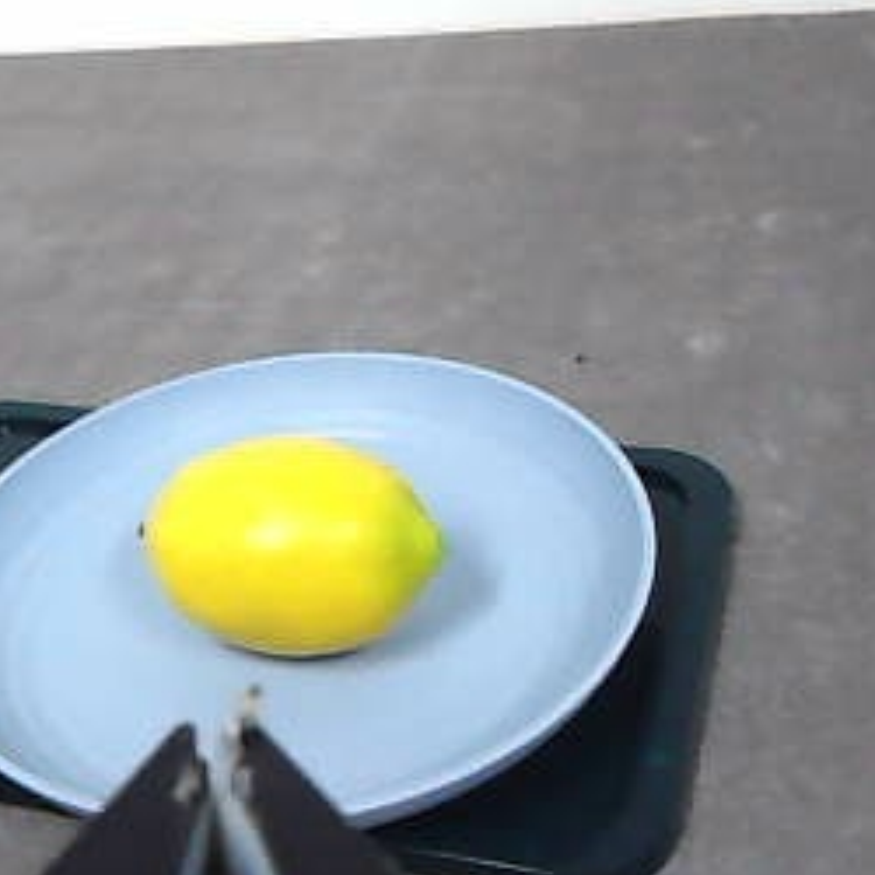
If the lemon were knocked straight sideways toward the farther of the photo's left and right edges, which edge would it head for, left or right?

right

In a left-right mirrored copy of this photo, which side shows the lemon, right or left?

right

